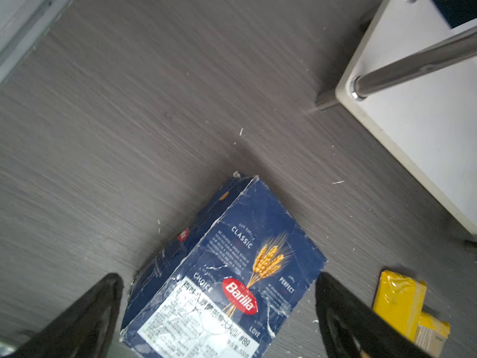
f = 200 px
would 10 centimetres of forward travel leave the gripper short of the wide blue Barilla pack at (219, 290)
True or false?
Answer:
false
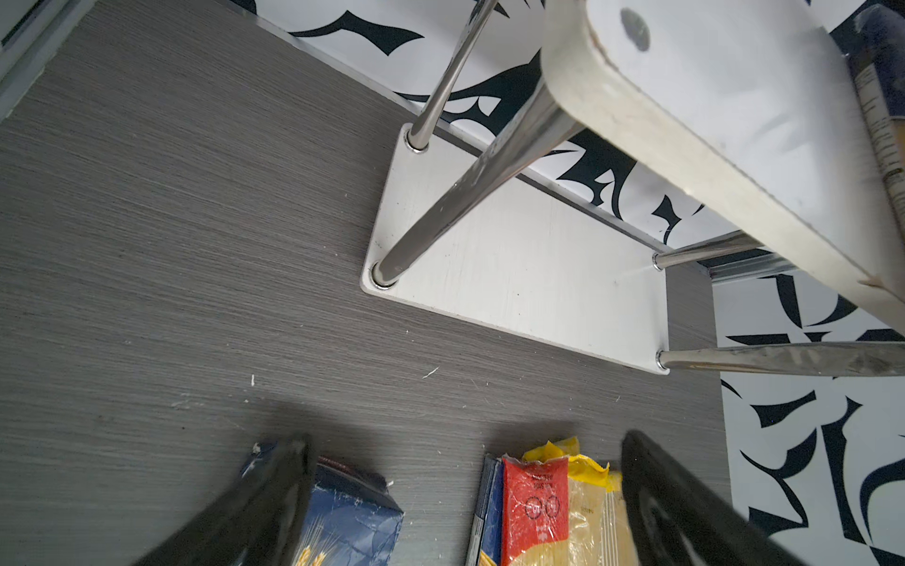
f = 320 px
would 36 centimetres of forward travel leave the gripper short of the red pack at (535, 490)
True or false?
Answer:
false
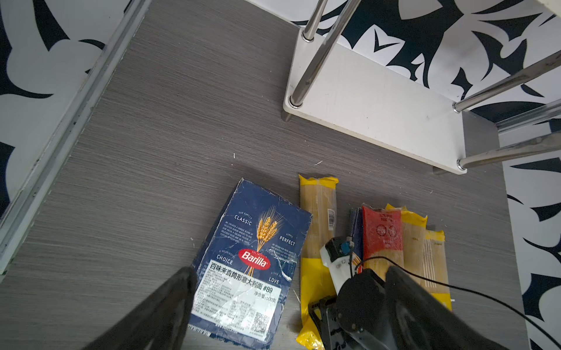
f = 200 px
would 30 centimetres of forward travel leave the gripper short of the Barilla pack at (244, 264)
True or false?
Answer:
false
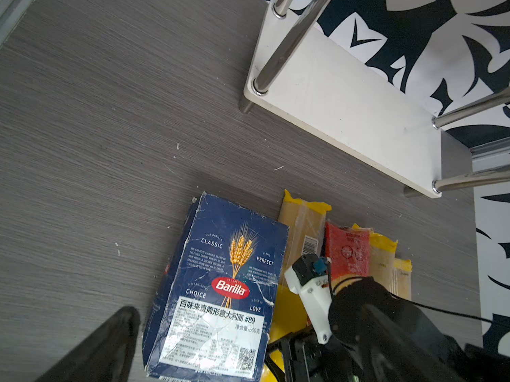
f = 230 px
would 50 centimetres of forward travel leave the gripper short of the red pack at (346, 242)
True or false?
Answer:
false
